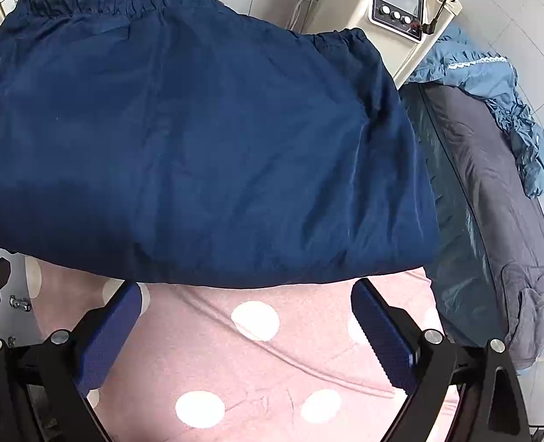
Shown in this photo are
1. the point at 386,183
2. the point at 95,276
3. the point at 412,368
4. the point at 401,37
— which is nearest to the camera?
the point at 412,368

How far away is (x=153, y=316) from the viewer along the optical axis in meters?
0.370

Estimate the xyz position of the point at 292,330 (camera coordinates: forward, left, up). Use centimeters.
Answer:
(41.2, -3.6, -18.0)

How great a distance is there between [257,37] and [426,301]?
612 millimetres

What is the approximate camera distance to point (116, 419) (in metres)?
0.295

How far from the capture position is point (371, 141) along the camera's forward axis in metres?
0.280

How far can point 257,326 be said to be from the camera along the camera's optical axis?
0.398 m

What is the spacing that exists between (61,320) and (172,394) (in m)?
0.228

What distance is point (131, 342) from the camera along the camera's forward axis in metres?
0.349

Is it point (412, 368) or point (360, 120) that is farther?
point (360, 120)

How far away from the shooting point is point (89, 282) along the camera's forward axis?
0.357m

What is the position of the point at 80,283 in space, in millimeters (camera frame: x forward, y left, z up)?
(352, 316, -110)

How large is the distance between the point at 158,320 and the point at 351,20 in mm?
905

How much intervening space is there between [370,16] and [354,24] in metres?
0.062

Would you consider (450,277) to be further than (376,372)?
Yes

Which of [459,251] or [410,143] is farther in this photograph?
[459,251]

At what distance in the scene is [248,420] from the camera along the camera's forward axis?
342 millimetres

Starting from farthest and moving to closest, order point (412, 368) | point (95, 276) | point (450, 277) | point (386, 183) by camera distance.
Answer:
point (450, 277) > point (95, 276) > point (386, 183) > point (412, 368)

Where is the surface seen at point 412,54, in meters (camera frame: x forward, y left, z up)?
(0.730, -0.532, 0.588)

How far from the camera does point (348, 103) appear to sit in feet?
0.938

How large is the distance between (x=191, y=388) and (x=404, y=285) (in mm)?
457

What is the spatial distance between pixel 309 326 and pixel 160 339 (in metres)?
0.243

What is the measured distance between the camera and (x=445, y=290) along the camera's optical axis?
0.868 meters
